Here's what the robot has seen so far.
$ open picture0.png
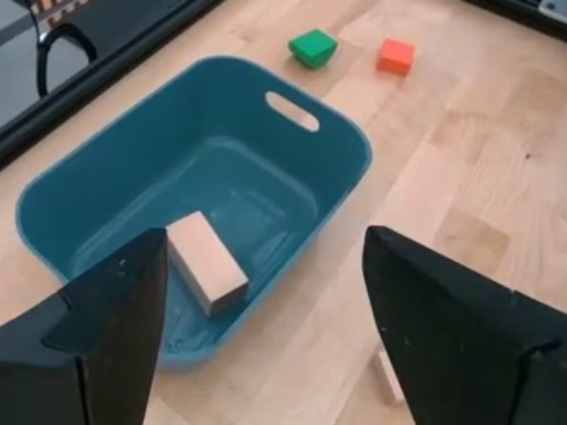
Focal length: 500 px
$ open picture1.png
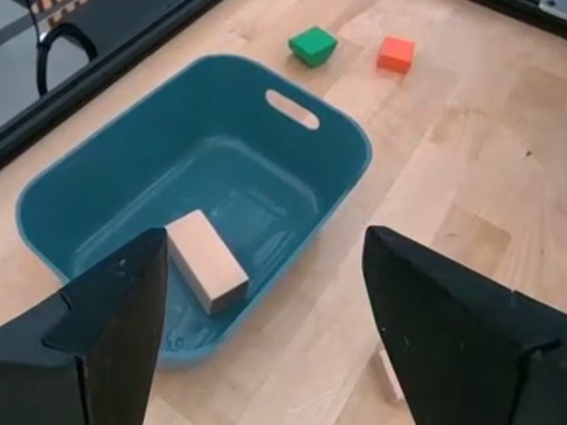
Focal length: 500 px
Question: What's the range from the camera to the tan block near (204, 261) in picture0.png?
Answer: about 32.6 centimetres

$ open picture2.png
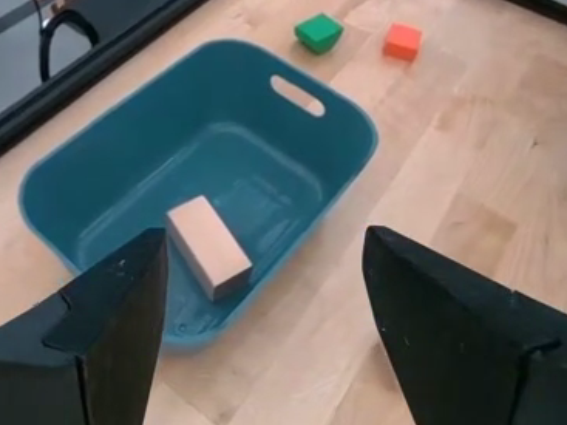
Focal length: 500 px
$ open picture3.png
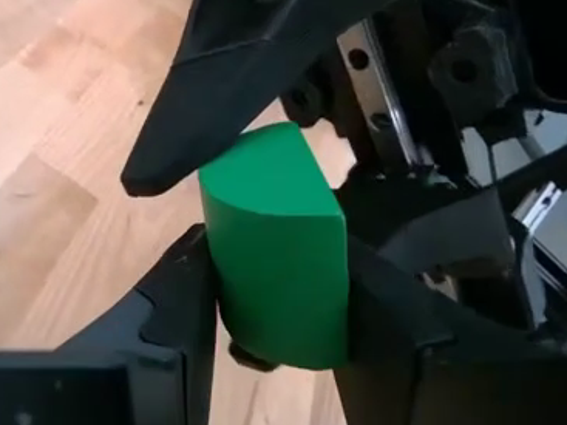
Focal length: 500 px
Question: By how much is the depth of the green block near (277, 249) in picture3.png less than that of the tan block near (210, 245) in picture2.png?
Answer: 24.3 centimetres

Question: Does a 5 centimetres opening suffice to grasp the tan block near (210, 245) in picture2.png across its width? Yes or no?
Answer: yes

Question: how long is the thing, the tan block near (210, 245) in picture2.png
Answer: about 6.8 centimetres

